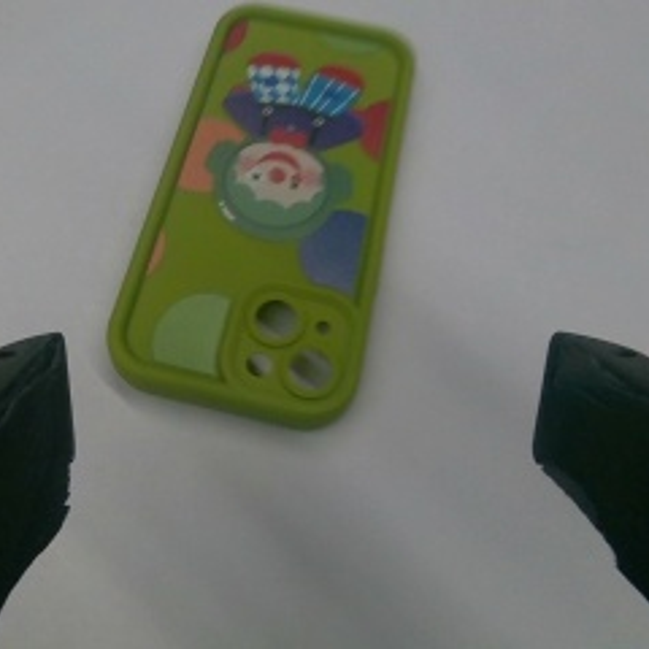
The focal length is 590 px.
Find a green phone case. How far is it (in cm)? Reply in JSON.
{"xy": [242, 317], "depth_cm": 17.3}
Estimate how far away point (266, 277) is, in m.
0.18
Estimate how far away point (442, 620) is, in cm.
15.4
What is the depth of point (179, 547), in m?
0.16
